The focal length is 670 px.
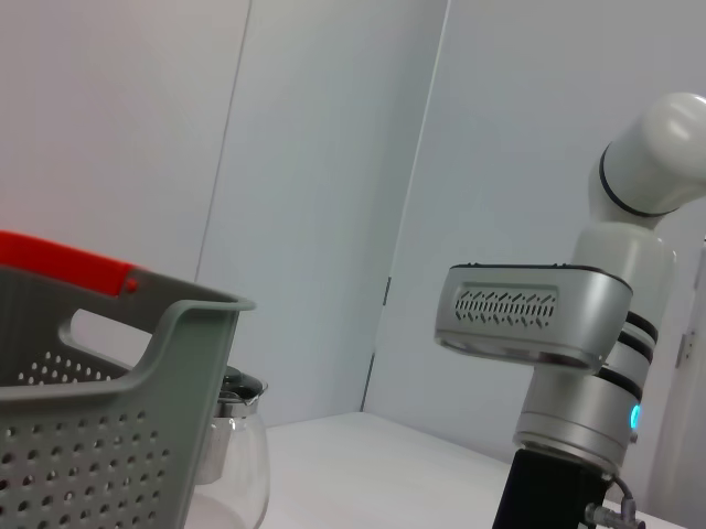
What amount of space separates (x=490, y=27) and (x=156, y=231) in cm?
63.6

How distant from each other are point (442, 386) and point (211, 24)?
58.1 centimetres

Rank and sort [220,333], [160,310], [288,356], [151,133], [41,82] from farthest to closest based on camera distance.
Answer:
[288,356] → [151,133] → [41,82] → [160,310] → [220,333]

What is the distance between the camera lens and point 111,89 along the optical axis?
1.822 feet

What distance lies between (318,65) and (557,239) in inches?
15.69

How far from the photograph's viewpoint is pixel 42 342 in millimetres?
466

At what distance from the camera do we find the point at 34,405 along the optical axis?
256mm

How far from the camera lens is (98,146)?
0.553 metres

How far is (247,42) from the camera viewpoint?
0.681m

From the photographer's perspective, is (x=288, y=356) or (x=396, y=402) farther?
(x=396, y=402)

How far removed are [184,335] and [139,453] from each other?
57mm

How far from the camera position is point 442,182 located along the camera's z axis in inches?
39.63

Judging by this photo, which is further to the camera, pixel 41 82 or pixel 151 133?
pixel 151 133

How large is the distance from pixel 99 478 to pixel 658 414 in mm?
745

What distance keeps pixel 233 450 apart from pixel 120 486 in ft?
0.627

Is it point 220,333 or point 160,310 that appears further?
point 160,310

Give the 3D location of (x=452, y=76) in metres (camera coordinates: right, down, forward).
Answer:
(0.161, -0.292, 1.021)

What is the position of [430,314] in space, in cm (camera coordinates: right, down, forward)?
(12.4, 6.7, 98.6)

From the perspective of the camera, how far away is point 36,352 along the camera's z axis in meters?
0.467

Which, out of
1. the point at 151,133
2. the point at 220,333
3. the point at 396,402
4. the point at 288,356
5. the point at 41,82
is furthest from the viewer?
the point at 396,402

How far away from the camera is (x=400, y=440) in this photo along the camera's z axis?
90.1 cm

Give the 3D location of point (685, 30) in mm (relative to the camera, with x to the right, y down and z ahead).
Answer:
(440, -311, 879)

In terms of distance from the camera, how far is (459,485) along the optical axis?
2.515 ft
